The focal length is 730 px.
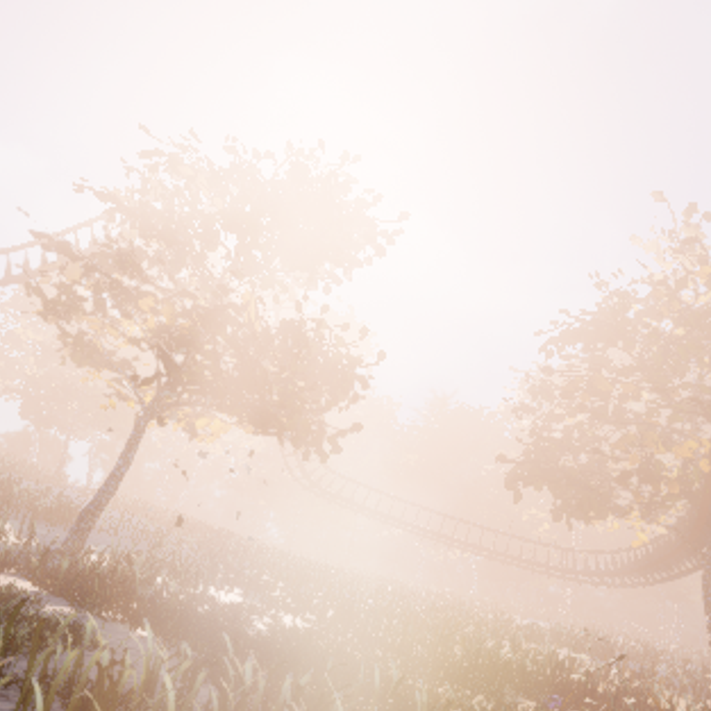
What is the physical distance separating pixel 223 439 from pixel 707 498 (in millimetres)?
56430

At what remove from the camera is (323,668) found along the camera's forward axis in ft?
46.1

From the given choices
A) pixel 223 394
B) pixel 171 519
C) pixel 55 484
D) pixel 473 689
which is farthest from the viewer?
pixel 55 484

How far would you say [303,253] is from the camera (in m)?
24.7

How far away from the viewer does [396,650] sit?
23.0 meters

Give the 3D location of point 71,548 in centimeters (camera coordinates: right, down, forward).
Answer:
(-880, 612, 2250)

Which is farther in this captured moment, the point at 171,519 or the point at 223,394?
the point at 171,519

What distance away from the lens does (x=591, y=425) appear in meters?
31.2

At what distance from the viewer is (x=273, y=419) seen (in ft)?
76.2

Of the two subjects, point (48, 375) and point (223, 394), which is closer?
point (223, 394)

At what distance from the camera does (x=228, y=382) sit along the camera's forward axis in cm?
2244

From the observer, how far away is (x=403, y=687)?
1627cm

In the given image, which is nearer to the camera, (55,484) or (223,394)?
(223,394)

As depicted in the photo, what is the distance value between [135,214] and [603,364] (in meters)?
19.1

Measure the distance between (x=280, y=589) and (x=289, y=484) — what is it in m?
26.8

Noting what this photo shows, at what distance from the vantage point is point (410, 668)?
19.5 metres

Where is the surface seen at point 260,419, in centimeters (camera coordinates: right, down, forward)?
(-307, 220, 2372)

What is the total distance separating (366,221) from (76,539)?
14140mm

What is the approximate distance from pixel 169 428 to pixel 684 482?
49.0 meters

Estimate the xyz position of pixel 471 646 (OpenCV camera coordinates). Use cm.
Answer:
(421, 1061, 2531)

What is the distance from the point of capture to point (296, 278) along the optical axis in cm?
2816

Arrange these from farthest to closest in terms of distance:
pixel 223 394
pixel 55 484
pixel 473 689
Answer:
pixel 55 484, pixel 223 394, pixel 473 689

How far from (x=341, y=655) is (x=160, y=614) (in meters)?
4.53
